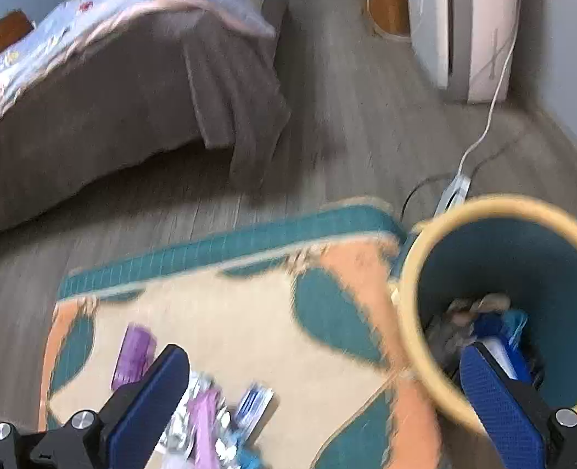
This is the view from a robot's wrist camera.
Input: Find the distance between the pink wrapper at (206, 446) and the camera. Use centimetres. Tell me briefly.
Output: It's about 23.2 centimeters away.
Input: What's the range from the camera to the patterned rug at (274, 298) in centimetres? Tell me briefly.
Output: Estimated at 36.0 centimeters.
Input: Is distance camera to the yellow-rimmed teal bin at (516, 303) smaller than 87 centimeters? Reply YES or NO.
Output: YES.
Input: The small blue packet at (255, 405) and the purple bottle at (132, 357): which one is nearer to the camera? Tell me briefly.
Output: The small blue packet, by the look of it.
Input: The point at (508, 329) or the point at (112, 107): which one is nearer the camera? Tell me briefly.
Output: It looks like the point at (508, 329) is nearer.
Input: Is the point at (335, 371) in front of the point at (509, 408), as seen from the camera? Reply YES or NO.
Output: NO.
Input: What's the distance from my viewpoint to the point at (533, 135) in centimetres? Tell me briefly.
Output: It's about 72.3 centimeters away.
